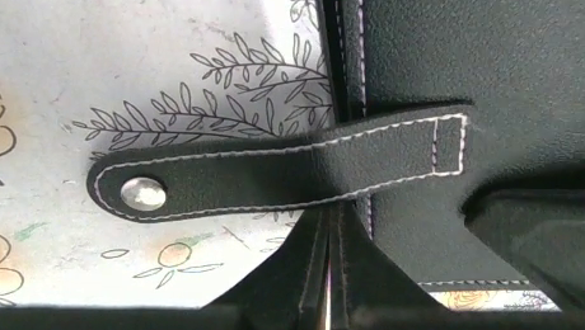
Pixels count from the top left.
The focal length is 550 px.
Q1. Are the camera and point (9, 93) separated by more than 26 centimeters? Write 1 for yes and 0 for no.
A1. 0

Q2. the depth at point (425, 56)?
A2. That's 11.2 centimeters.

Q3. Need to know the nearer one: point (143, 281) or point (242, 70).
A3. Point (242, 70) is closer to the camera.

Q4. What's the camera's distance to point (510, 151)?
A4. Estimated at 12.5 centimeters.

Q5. How far away does point (106, 259) sit from the point where this was shot?
A5. 13.8 centimeters, roughly.

Q6. In three-dimensional space, how far apart are point (106, 259) and point (242, 70)?
A6. Approximately 5.8 centimeters.

Q7. How far away does point (396, 150) sit from the point where this was shot?
A7. It's 12.4 centimeters away.

